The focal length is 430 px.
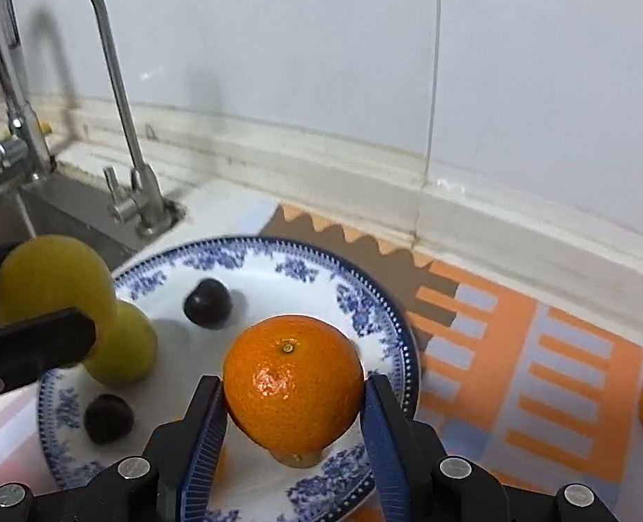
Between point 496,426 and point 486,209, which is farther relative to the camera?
point 486,209

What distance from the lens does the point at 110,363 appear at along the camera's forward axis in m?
0.208

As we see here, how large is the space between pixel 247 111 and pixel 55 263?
0.904 feet

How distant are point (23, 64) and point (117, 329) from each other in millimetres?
636

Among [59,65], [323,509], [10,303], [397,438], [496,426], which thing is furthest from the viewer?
[59,65]

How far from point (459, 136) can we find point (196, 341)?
220 mm

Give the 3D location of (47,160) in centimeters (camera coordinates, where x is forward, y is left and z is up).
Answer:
(48.8, 36.9, 14.0)

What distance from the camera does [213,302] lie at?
0.252 metres

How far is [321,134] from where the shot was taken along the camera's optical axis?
0.341m

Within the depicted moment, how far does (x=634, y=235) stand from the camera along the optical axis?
237mm

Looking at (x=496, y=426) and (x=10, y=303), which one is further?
(x=496, y=426)

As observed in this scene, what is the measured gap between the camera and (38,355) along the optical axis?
103mm

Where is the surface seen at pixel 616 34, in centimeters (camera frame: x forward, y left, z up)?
(17.7, -17.1, 12.9)

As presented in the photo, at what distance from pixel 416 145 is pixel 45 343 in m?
0.269

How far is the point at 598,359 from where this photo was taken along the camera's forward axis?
0.229 meters

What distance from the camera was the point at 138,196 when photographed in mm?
350

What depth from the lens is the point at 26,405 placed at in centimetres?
21.1

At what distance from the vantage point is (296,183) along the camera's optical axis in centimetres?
36.7

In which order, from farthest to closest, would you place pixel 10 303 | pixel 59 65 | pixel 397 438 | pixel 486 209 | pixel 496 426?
pixel 59 65 → pixel 486 209 → pixel 496 426 → pixel 10 303 → pixel 397 438

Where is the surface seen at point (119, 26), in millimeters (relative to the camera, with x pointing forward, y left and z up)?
(385, 217, 261)

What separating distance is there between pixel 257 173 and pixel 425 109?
169 millimetres

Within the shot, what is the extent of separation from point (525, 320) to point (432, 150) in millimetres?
134

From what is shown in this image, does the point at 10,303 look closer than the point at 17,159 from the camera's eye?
Yes
